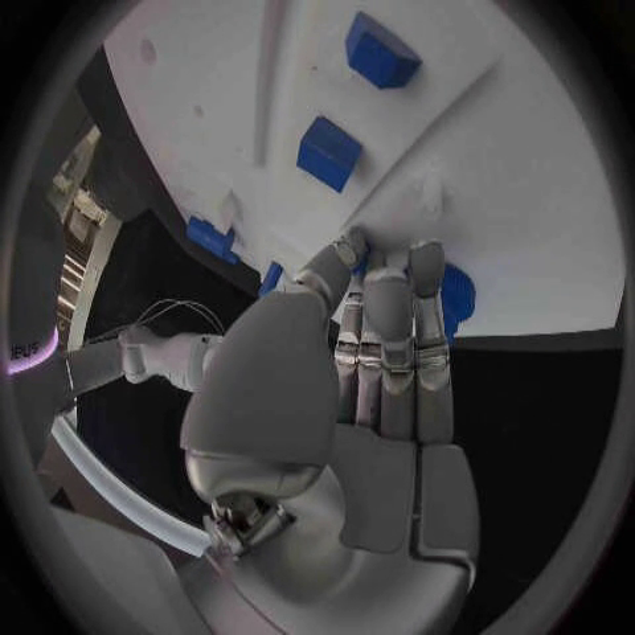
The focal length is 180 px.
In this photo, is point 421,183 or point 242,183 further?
point 242,183

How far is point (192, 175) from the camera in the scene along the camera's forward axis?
0.118 meters

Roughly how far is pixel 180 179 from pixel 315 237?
0.147 meters

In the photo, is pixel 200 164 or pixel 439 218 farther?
pixel 200 164

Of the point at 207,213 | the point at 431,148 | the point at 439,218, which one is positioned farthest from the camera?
the point at 207,213

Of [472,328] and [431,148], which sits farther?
[472,328]

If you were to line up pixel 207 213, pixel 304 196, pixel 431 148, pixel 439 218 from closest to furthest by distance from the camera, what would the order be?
pixel 431 148 < pixel 439 218 < pixel 304 196 < pixel 207 213

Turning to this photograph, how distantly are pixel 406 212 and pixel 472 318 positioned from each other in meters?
0.108

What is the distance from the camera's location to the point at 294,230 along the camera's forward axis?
0.148 meters

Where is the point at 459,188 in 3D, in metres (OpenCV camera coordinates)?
(0.062, -0.046, 0.058)

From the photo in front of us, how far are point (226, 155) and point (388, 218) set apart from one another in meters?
0.111

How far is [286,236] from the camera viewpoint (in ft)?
0.528

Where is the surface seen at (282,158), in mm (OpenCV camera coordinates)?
(-22, -73, 87)

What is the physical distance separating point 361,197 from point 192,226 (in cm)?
21.3

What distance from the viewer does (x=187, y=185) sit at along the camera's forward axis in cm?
13.2

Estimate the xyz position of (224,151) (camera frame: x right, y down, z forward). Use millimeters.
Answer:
(-64, -89, 91)

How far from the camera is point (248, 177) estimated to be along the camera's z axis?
0.370 ft

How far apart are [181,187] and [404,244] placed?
21.1 centimetres

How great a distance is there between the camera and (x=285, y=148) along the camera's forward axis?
8.0cm

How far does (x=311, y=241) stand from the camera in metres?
0.149

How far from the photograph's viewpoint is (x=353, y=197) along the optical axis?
0.281ft

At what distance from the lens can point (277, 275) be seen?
0.194 m

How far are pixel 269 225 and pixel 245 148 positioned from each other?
0.252 feet
